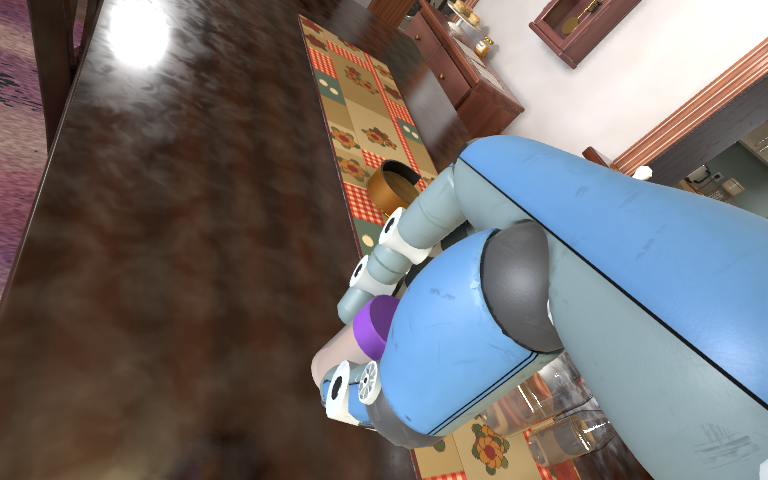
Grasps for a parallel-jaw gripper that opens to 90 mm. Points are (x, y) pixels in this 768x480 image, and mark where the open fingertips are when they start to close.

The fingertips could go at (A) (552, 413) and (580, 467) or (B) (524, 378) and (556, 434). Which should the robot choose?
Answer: A

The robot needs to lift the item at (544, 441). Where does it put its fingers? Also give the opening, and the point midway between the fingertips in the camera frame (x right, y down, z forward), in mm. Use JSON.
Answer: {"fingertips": [[548, 414], [576, 468]], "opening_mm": 62, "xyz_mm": [215, 243, 491]}

